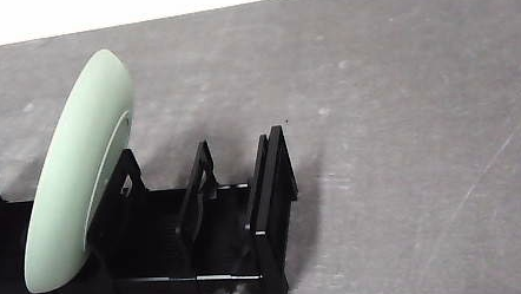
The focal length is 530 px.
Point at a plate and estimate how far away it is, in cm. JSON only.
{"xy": [90, 137], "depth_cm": 34.5}
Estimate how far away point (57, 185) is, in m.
0.332
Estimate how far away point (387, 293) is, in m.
0.391
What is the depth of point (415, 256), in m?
0.406
